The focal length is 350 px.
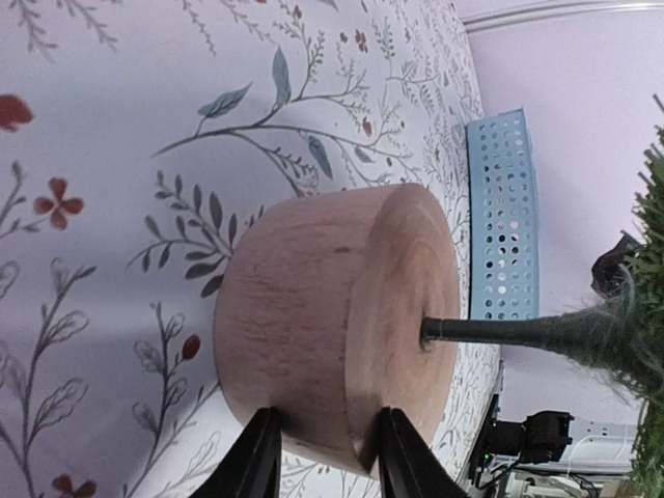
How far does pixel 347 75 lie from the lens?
0.18 meters

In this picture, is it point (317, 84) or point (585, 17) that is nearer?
point (317, 84)

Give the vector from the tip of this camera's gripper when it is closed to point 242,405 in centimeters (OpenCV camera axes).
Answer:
(-2.8, -0.1, 0.8)

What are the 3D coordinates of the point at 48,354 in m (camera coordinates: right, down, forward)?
(-0.066, 0.026, 0.063)

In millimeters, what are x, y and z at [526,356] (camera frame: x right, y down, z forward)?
(440, 249, 678)

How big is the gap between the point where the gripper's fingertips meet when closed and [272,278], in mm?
45

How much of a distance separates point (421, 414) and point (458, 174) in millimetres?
310

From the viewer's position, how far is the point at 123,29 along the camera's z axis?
7.8 centimetres

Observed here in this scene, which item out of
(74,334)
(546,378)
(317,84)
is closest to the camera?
(74,334)

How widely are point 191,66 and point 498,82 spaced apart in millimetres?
701

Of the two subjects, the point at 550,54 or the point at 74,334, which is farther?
the point at 550,54

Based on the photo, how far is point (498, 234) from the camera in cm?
37.6

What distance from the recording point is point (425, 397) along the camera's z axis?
122 millimetres

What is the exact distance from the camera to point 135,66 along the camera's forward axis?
0.272ft

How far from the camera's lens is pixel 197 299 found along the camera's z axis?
10.2cm

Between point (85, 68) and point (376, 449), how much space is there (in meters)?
0.13

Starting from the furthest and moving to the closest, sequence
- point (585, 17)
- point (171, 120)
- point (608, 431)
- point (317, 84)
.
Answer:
point (585, 17), point (608, 431), point (317, 84), point (171, 120)

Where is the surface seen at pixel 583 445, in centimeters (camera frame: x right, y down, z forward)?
(40.3, 31.8, 39.6)

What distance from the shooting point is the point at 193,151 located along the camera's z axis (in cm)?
10.2

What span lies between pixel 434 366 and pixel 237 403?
7.6cm

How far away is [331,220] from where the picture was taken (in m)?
0.10

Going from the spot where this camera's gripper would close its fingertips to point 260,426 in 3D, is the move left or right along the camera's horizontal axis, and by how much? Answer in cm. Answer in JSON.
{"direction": "left", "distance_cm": 1.7}

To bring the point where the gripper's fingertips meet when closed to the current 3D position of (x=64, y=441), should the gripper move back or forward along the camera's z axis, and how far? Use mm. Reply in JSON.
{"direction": "back", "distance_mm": 32}

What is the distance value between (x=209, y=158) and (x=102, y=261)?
0.156 feet

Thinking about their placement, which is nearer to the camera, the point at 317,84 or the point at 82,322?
the point at 82,322

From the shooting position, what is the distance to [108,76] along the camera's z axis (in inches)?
3.01

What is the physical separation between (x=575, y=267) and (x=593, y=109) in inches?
12.45
